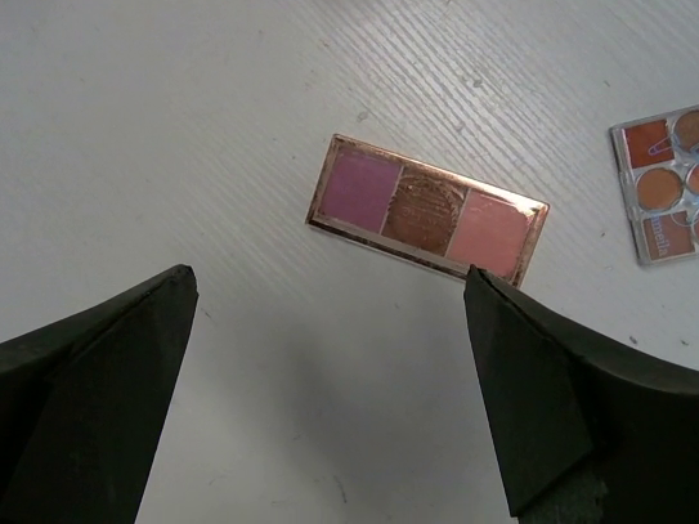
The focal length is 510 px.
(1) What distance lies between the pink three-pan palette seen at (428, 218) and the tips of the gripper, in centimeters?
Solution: 10.2 centimeters
